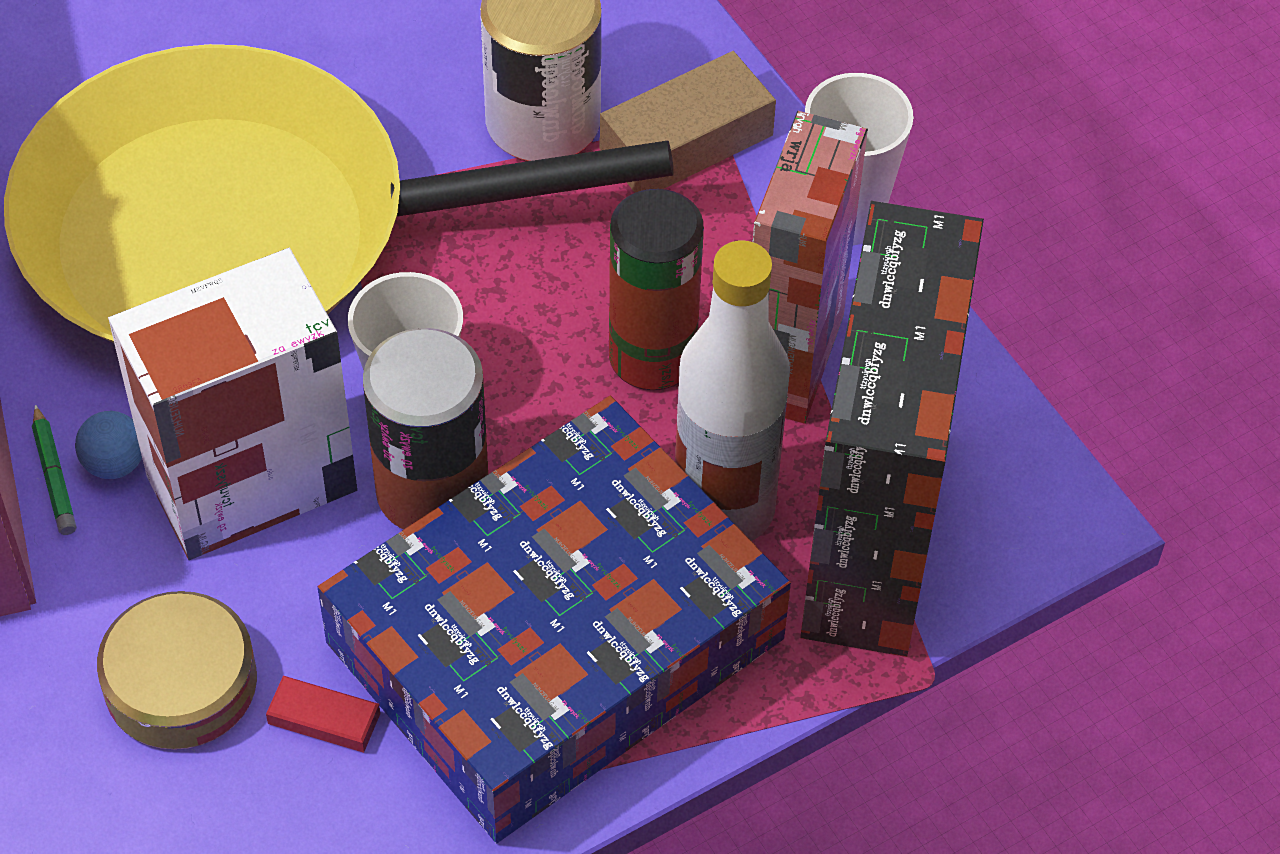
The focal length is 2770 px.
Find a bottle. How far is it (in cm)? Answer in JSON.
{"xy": [735, 393], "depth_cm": 147.9}
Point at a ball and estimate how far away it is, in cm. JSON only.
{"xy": [108, 445], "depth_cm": 159.2}
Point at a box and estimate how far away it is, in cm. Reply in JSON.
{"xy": [890, 427], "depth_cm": 140.5}
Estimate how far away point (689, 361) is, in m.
1.490
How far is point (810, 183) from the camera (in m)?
1.524
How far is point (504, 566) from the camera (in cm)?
151.7
